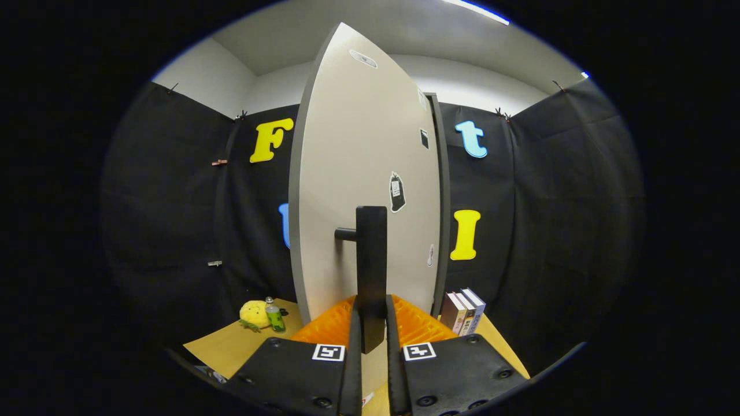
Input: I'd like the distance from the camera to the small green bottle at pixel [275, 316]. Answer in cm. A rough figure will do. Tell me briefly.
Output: Roughly 55 cm.
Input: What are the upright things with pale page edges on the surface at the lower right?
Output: Books
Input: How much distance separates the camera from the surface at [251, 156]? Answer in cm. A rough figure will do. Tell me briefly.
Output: 85 cm, roughly.
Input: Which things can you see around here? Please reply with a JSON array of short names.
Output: ["pale door panel with stickers", "dark vertical handle", "yellow letters", "blue letter", "black curtains", "books", "round yellow object", "small green bottle", "black gripper with orange pads"]
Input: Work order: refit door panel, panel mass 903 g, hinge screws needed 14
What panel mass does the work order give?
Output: 903 g
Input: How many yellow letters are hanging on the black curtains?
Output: Two
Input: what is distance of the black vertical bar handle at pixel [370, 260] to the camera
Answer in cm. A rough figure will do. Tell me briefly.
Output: Maybe 11 cm.
